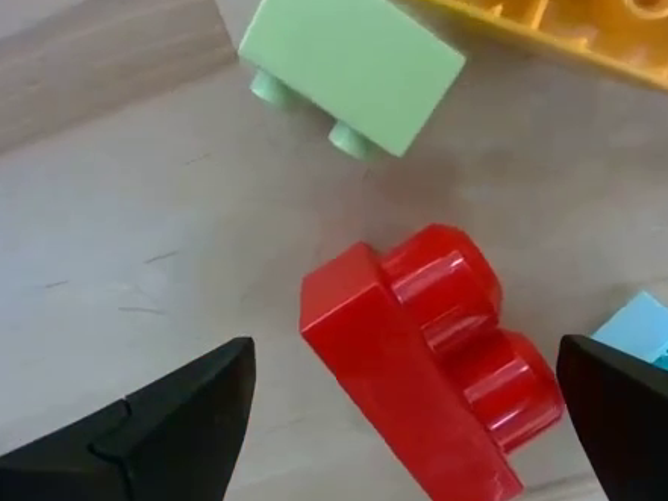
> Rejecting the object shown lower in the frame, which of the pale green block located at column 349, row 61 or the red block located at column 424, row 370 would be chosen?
the pale green block
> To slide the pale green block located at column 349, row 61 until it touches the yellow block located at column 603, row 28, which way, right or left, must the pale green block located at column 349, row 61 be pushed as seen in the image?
right
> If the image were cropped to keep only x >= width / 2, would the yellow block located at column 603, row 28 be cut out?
no
